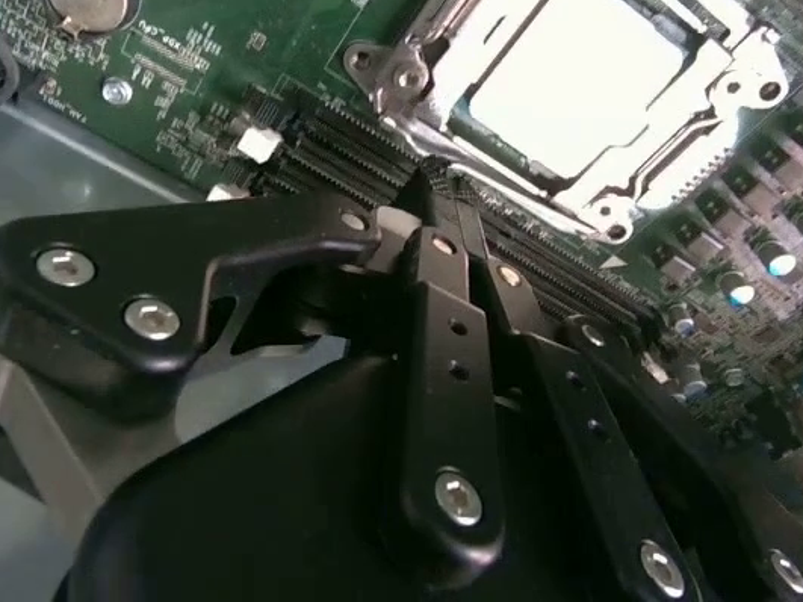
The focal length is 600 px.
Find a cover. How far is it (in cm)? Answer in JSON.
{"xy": [513, 12], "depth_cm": 14.5}
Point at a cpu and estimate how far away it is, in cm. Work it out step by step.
Pixel: (581, 64)
Opposite edges: (525, 153), (635, 10)
Size in the image = sqrt((635 - 525)^2 + (153 - 10)^2) = 180 px
Actual size ≈ 4.4 cm
Depth = focal length * actual size / size in the image = 600 * 4.4 / 180 = 14.7 cm
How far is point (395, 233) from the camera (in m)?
0.123
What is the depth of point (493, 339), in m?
0.106
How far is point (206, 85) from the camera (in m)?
0.166
